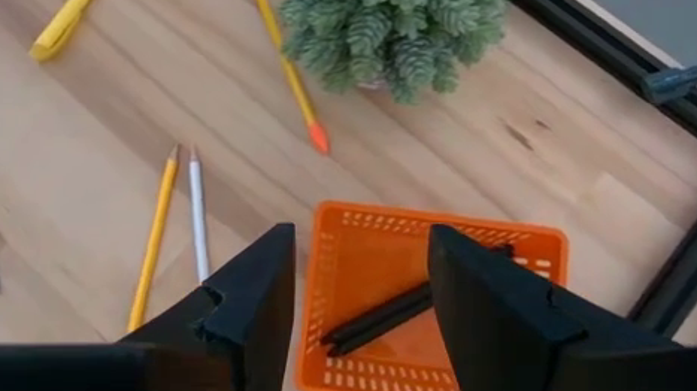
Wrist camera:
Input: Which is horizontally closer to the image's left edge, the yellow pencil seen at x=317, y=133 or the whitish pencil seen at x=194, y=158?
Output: The whitish pencil
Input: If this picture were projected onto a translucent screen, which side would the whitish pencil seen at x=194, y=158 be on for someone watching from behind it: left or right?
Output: Right
